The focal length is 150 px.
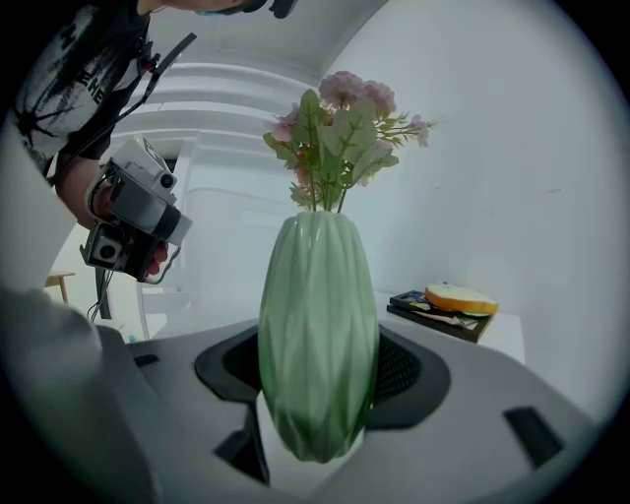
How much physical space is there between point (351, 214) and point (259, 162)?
0.944 m

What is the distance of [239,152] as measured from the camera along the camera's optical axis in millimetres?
1002

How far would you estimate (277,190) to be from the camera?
113.9 cm

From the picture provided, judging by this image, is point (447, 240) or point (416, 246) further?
point (416, 246)

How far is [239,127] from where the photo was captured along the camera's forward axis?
0.976m

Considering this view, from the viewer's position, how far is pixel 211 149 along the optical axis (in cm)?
89.3

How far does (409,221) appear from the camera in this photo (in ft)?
1.356

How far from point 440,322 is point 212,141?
1.627 m

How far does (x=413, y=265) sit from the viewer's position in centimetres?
40.1

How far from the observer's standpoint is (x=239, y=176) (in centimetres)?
100.7

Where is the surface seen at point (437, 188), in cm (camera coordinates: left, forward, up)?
(-32.4, 32.8, 16.5)

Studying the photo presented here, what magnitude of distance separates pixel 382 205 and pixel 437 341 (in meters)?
0.454

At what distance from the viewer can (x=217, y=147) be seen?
3.000ft

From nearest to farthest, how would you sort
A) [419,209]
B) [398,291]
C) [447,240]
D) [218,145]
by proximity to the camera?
[447,240] < [419,209] < [398,291] < [218,145]

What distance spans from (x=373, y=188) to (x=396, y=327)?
490 millimetres

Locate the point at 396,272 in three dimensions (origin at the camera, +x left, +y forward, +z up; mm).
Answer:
(-255, 457, -79)

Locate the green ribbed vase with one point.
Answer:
(317, 334)

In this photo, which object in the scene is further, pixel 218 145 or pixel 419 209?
pixel 218 145
